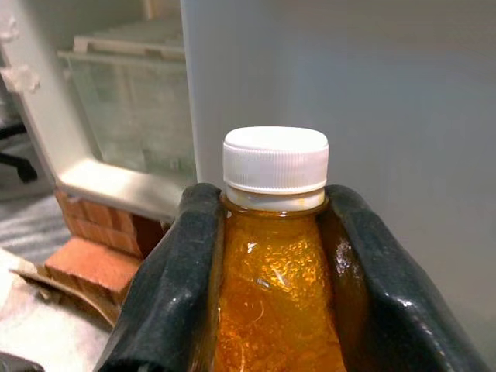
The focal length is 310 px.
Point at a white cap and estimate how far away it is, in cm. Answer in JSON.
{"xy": [275, 159], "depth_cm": 7.1}
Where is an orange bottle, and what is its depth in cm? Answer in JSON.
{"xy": [275, 301], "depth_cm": 7.5}
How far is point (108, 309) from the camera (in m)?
0.625
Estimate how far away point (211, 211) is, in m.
0.076
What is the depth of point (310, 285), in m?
0.076
